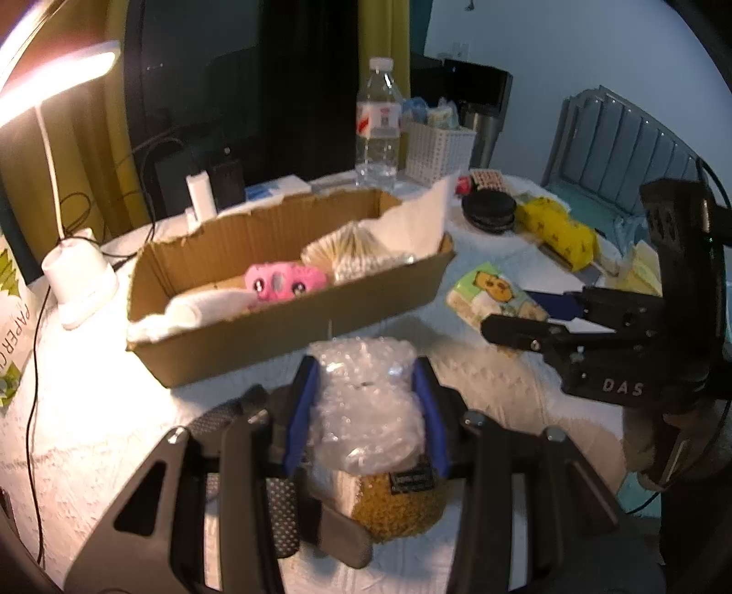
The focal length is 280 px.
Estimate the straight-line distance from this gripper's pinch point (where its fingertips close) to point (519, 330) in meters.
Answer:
0.091

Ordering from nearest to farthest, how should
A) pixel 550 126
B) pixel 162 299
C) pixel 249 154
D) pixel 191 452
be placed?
1. pixel 191 452
2. pixel 162 299
3. pixel 249 154
4. pixel 550 126

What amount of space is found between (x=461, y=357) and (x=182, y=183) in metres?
0.801

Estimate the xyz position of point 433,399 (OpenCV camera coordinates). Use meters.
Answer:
(0.024, 0.035, 0.088)

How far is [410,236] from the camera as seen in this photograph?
251mm

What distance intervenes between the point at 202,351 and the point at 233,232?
0.427 ft

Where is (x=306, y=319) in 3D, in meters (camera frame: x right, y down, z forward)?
(-0.039, 0.017, 0.189)

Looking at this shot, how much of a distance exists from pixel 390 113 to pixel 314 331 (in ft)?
1.015

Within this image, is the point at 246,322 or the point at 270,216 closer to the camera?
the point at 246,322

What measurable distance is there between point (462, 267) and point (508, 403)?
0.559 ft

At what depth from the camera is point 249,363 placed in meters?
0.201

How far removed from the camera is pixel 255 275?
23.6 centimetres

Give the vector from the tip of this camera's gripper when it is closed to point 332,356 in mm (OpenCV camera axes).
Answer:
(-13, -9, -15)

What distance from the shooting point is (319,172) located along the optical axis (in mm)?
988

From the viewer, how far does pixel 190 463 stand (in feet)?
0.188

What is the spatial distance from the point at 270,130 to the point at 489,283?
858mm

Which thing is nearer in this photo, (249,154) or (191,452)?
(191,452)

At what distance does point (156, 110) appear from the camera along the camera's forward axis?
435mm

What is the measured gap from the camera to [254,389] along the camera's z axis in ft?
0.593

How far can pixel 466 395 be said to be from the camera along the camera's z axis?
19.7cm

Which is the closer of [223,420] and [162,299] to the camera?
[223,420]

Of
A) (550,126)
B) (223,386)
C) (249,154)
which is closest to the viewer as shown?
(223,386)

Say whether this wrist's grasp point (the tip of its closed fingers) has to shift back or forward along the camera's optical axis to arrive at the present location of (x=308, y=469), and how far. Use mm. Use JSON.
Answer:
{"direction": "forward", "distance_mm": 20}

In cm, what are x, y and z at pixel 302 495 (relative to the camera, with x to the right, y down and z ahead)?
(-3.5, 11.3, 12.6)

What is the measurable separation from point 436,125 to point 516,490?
50.1cm

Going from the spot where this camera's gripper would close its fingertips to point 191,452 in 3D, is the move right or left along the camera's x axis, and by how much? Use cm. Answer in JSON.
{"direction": "left", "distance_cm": 5.1}

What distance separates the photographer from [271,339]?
0.622ft
